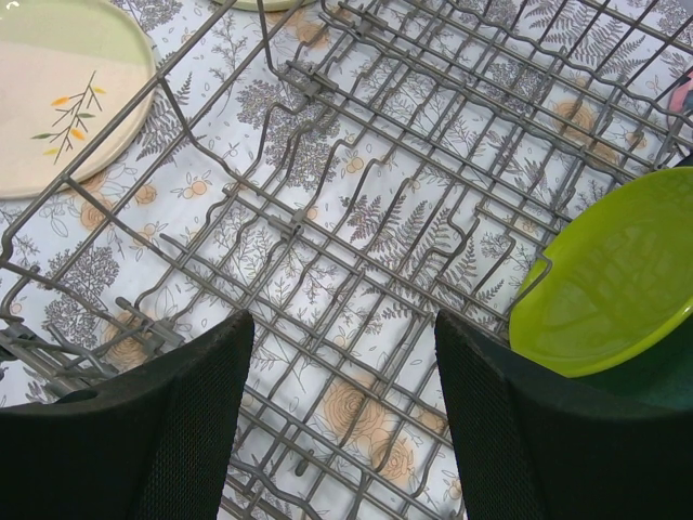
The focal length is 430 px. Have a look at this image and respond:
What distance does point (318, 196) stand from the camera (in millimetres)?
346

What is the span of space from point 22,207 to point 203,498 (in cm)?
34.4

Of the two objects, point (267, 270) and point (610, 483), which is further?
point (267, 270)

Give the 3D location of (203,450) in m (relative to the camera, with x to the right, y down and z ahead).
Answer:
(-0.033, 0.043, 0.098)

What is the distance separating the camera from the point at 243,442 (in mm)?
287

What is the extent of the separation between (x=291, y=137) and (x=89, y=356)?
0.21 metres

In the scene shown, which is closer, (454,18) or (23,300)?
(23,300)

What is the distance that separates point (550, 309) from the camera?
301 mm

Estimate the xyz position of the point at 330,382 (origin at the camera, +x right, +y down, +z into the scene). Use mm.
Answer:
(-11, 84, 301)

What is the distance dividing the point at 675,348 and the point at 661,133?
260 mm

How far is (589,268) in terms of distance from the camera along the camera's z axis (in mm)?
290

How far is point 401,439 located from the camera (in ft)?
0.96

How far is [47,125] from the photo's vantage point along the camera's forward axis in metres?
0.35

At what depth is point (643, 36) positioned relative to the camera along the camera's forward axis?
409 millimetres

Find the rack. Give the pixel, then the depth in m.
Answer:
(358,218), 0.342 m

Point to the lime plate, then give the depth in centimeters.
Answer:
(612, 282), 27.3 centimeters

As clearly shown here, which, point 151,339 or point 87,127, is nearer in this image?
point 151,339

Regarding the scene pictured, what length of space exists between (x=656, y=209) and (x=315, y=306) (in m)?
0.23

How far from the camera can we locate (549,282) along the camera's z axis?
12.13 inches
